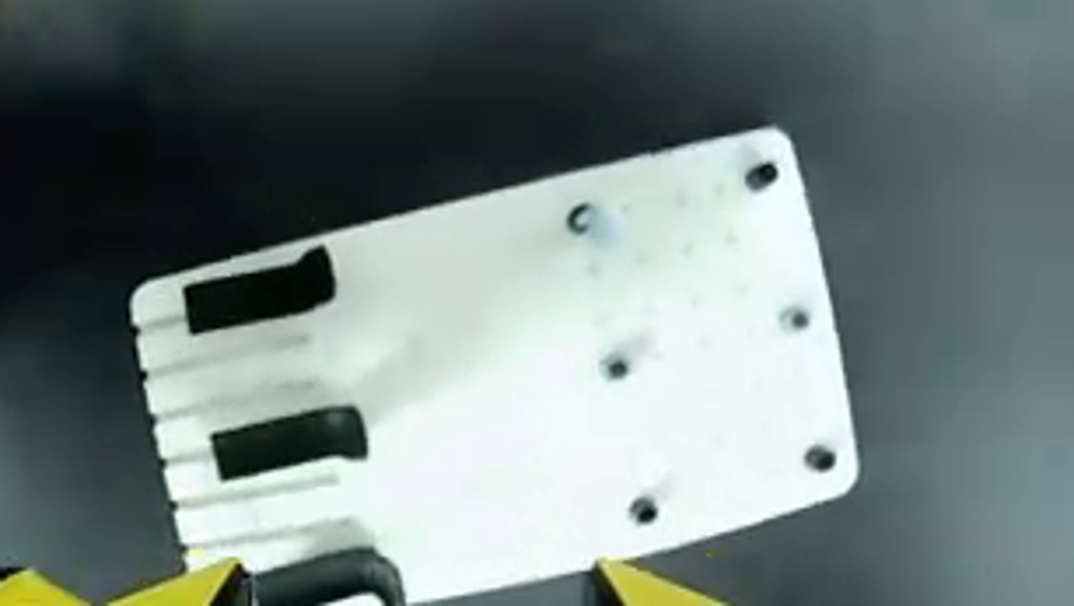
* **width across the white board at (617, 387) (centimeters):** 16.1
